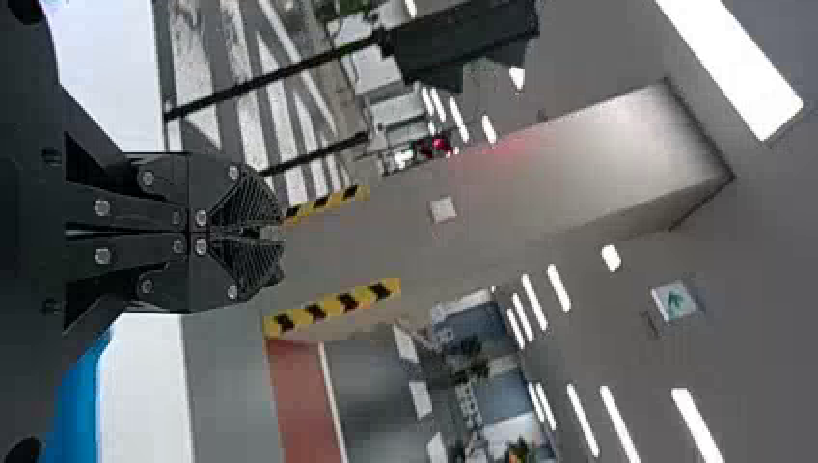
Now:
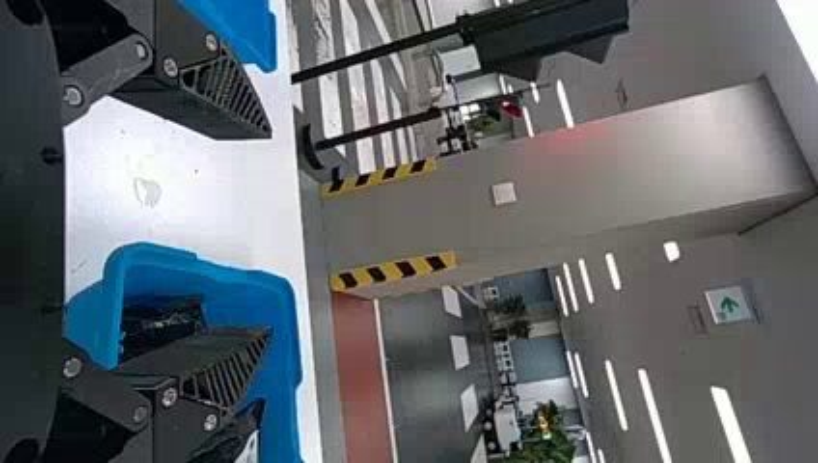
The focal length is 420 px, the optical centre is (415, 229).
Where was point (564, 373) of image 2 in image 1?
[529, 408]
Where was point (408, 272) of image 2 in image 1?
[350, 305]
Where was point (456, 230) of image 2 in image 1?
[397, 253]
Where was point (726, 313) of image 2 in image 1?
[673, 309]
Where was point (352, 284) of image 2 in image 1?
[289, 326]
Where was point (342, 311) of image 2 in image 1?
[281, 363]
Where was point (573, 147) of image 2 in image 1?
[504, 157]
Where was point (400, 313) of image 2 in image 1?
[350, 362]
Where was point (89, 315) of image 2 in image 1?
out of view
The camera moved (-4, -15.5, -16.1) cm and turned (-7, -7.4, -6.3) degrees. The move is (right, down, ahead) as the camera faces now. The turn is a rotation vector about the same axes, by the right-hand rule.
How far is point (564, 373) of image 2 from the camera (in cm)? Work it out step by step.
Same point in image 1: (529, 408)
Lens distortion: small
With the camera's turn undone = (529, 408) rotated by (7, 7.4, 6.3) degrees = (565, 370)
Shift in y = 370 - 373 = -3 px, too small to triangulate
Estimated depth: about 1033.3 cm
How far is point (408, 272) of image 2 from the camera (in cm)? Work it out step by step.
Same point in image 1: (350, 305)
Lens distortion: small
With the camera's turn undone = (350, 305) rotated by (7, 7.4, 6.3) degrees = (400, 248)
Shift in y = 248 - 272 = -24 px
Pixels from centre = 248 - 229 = 19 px
Depth = (focal length * move down - pixels from centre * move ahead) / shift = (420 * (-15.5) - 19 * (-16.1)) / (-24) = (-6510 - (-305.9)) / (-24) = -6204.1 / (-24) = 258.5 cm
